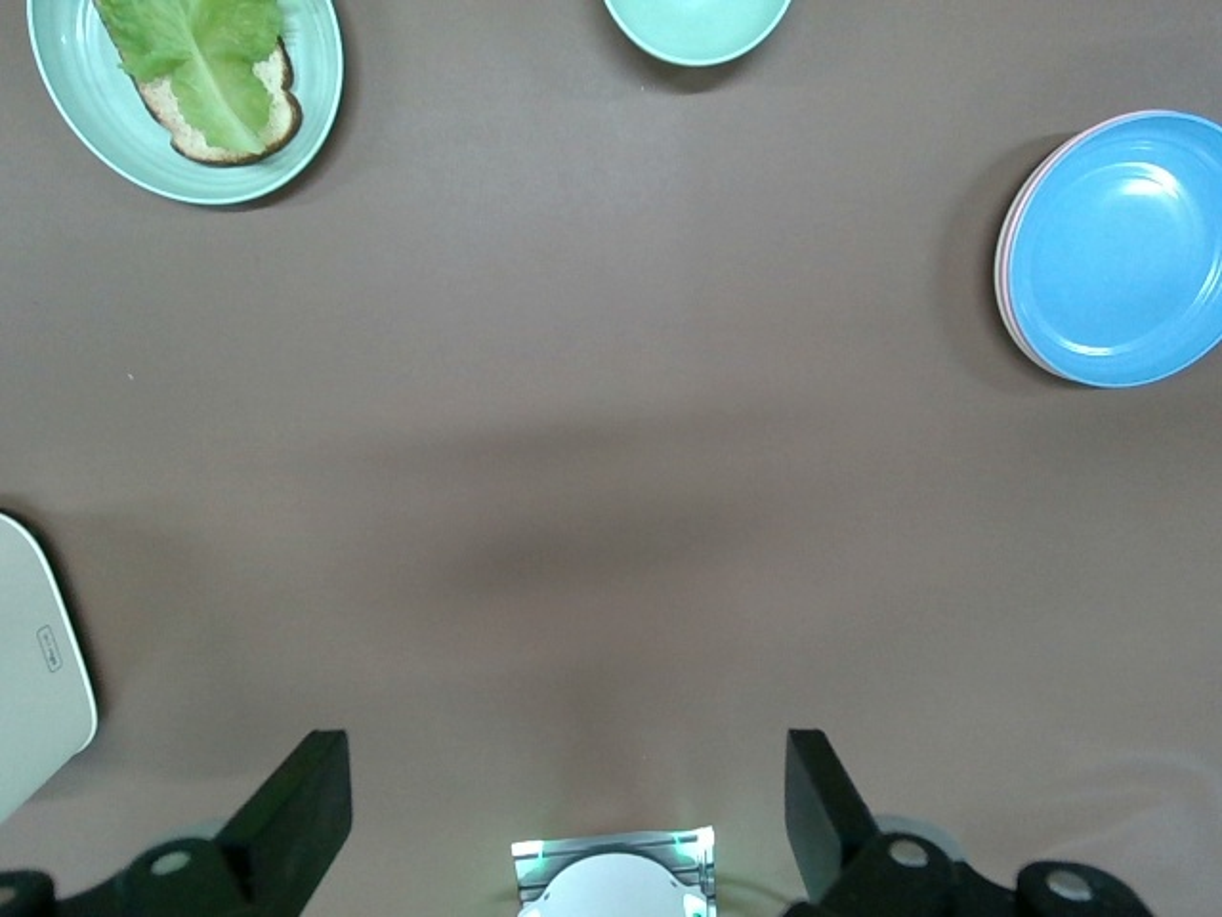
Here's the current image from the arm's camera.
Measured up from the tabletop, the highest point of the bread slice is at 2.5 cm.
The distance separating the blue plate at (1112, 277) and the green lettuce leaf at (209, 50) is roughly 67.8 cm.
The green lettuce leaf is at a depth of 48.4 cm.
